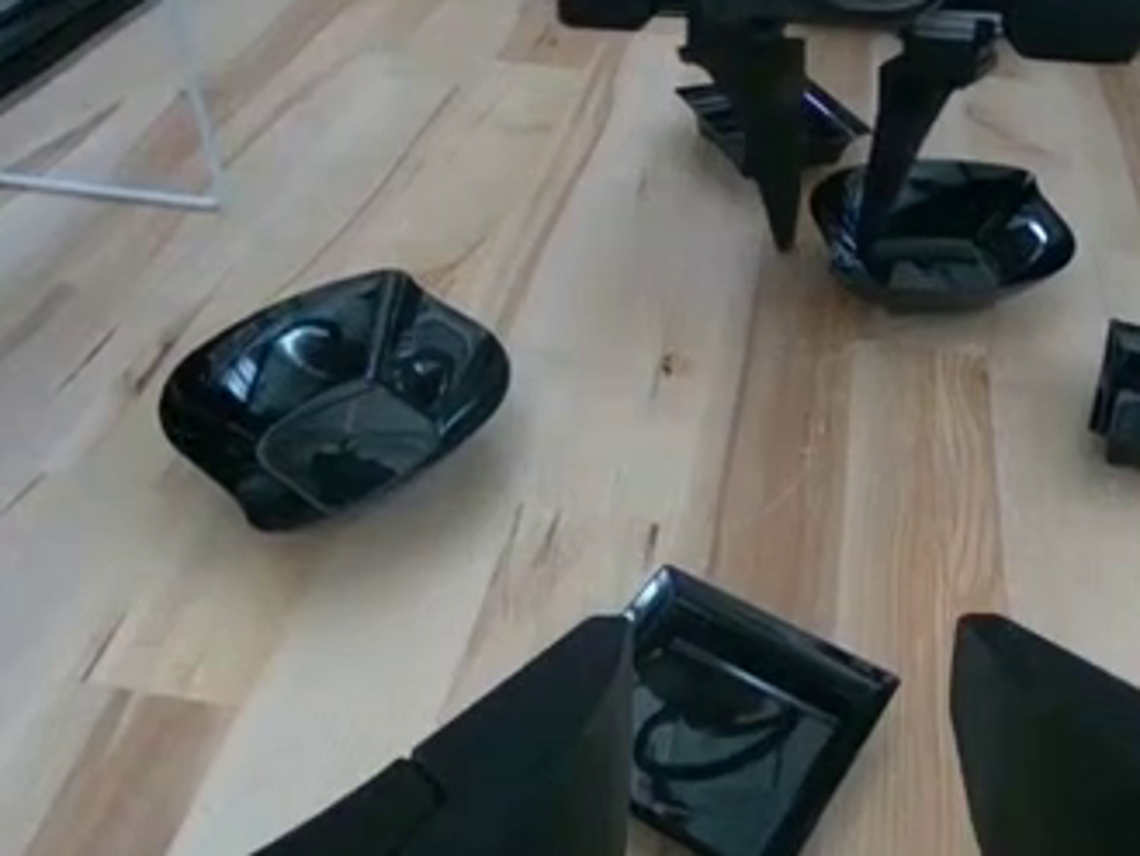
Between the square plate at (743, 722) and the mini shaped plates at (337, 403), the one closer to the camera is the square plate.
